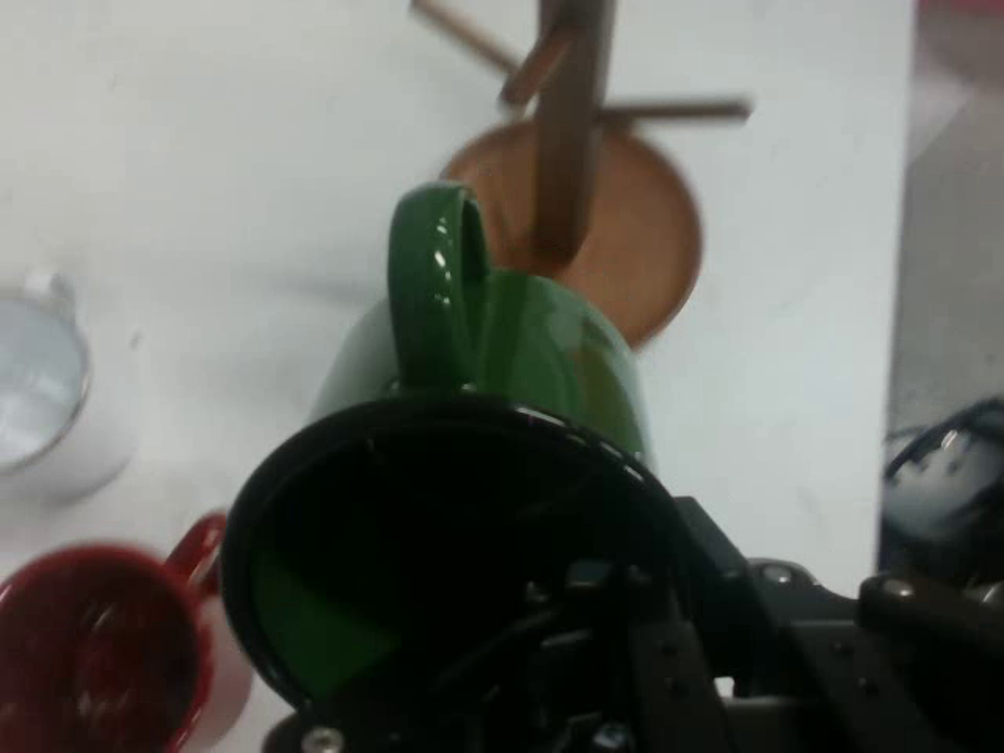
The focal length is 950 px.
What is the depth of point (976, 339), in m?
1.19
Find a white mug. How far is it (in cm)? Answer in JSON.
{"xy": [68, 383], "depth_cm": 41.6}
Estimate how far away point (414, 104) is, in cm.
57.7
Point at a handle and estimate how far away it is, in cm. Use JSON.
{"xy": [193, 557], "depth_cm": 42.8}
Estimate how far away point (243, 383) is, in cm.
52.2
